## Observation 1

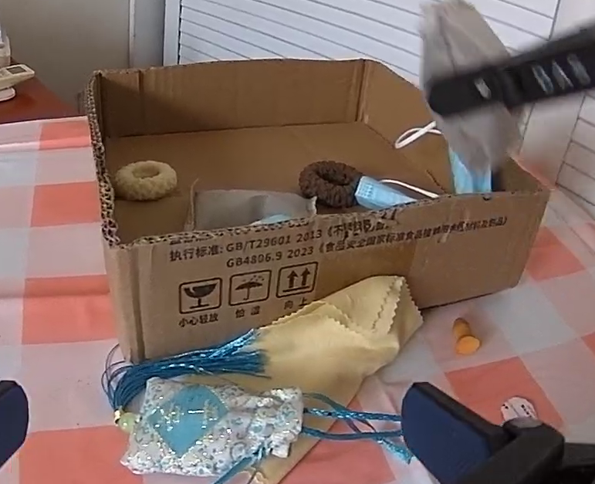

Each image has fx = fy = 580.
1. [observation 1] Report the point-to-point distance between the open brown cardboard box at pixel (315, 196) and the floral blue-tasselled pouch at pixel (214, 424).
19.5 cm
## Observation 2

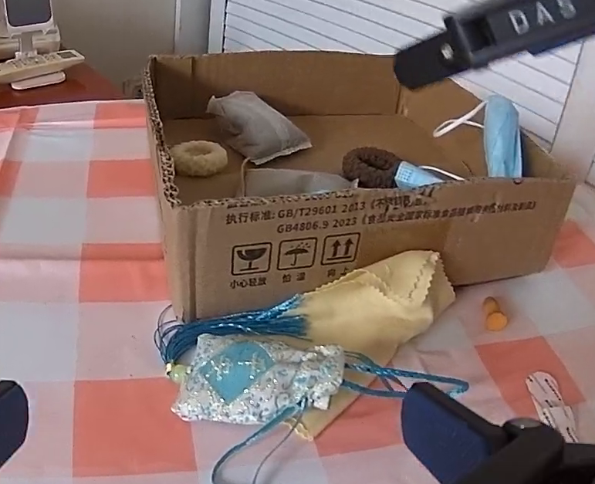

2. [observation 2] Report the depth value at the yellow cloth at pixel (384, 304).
30.5 cm
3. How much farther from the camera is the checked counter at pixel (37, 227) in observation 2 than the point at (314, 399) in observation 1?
8.4 cm
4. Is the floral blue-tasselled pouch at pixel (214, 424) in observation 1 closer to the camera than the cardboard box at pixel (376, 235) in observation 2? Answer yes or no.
yes
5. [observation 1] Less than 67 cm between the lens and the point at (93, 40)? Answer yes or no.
no
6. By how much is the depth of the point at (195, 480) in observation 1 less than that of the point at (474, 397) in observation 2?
5.8 cm
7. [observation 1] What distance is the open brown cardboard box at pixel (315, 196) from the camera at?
38.7 cm
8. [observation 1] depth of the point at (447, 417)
11.5 cm
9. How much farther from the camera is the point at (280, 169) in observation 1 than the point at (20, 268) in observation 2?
12.9 cm
